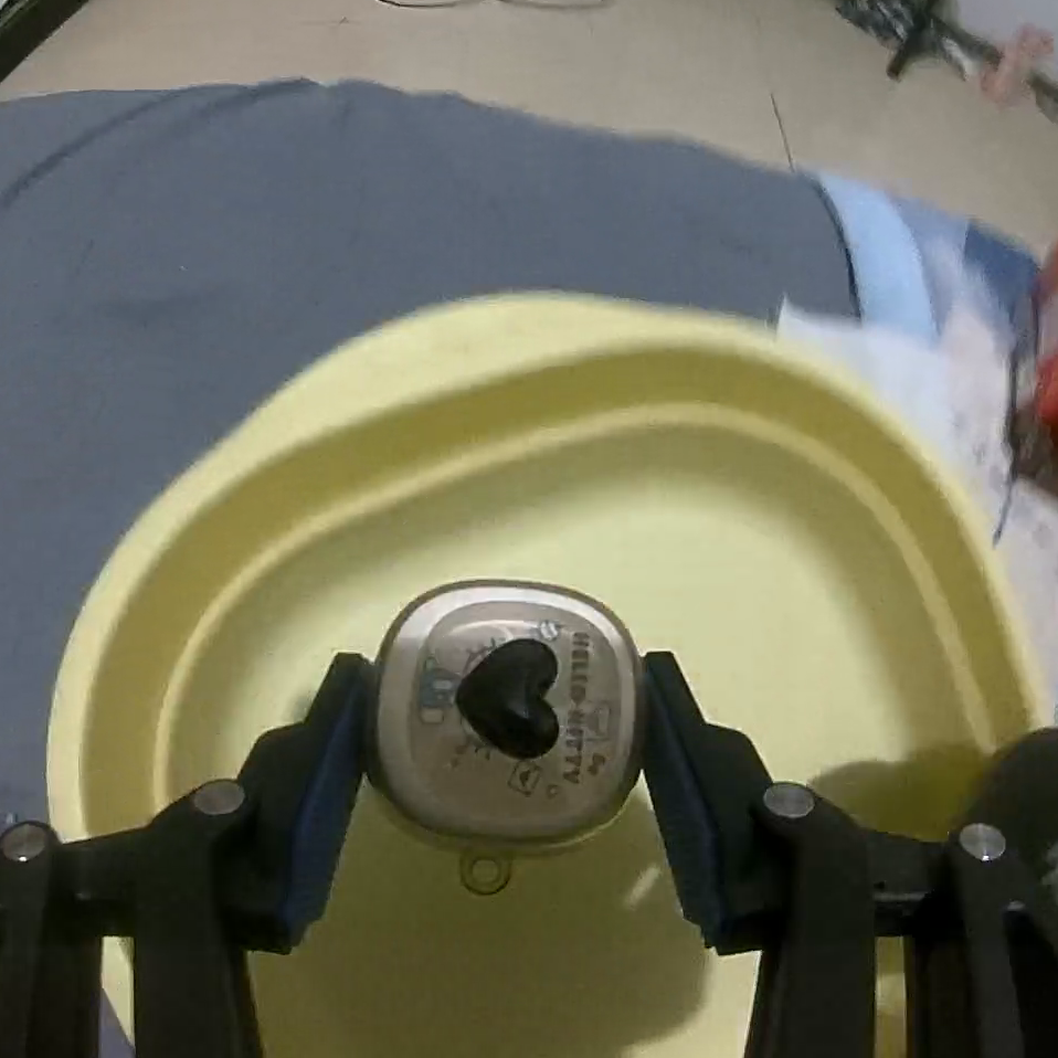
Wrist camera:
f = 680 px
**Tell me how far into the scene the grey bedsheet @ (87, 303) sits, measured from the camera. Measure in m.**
Roughly 0.183 m

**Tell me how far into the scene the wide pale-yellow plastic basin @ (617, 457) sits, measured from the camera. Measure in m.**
Roughly 0.168 m

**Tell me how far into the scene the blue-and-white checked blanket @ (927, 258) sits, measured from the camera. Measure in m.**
Roughly 0.223 m

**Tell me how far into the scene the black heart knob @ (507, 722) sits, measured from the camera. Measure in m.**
Roughly 0.094 m

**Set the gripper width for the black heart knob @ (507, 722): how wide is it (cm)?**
Roughly 1.3 cm

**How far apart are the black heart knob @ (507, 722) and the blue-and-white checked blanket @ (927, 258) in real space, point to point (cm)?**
Roughly 25.0 cm

